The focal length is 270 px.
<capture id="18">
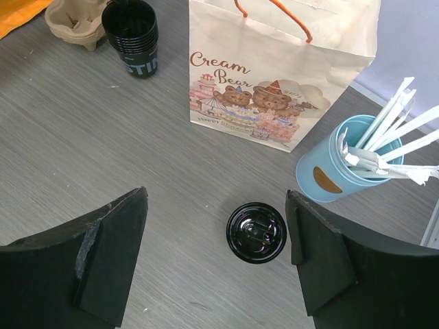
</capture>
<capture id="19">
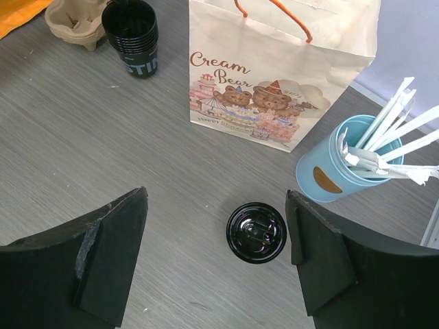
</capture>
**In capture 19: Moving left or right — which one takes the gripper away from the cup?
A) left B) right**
A) left

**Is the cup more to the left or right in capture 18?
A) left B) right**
B) right

